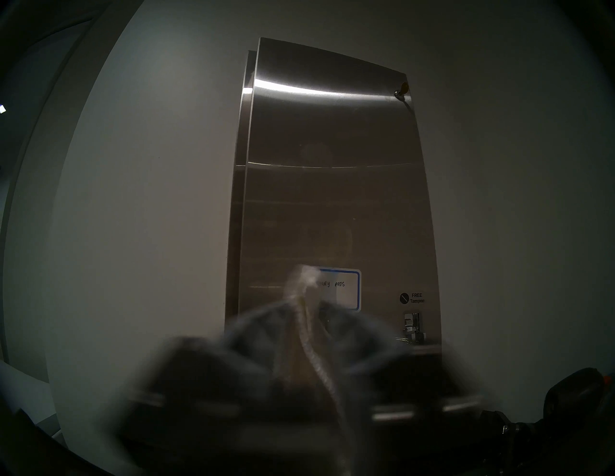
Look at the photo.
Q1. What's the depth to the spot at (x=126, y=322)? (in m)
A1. ~0.315 m.

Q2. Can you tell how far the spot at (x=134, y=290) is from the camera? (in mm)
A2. ~327 mm.

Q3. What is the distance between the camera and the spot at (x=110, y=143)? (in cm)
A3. ~35.5 cm.

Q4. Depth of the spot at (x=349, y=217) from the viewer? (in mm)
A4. ~346 mm.

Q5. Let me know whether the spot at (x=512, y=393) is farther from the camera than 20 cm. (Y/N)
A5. Y.

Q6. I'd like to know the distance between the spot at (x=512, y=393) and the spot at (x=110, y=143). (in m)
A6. ~0.995 m.

